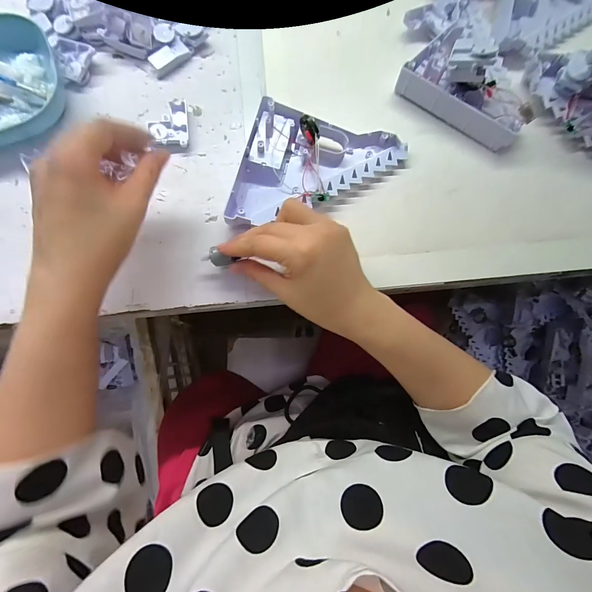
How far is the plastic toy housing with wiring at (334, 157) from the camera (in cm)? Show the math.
Opposite edges: (255, 117), (405, 161)
Real size ≈ 15.5 cm
Apparent size = √((405 - 255)² + (161 - 117)²) = 156 px
Focal length ≈ 310 px
Distance from the camera = focal length · real size / apparent size = 310 · 15.5 / 156 = 30.8 cm
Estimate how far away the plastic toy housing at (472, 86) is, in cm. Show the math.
Opposite edges: (419, 52), (532, 119)
Real size ≈ 13.5 cm
Apparent size = √((532 - 419)² + (119 - 52)²) = 131 px
Distance from the camera = focal length · real size / apparent size = 310 · 13.5 / 131 = 31.9 cm
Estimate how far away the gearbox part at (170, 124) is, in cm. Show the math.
Opposite edges: (174, 99), (174, 147)
Real size ≈ 5.1 cm
Apparent size = 147 - 99 = 48 px
Distance from the camera = focal length · real size / apparent size = 310 · 5.1 / 48 = 32.9 cm
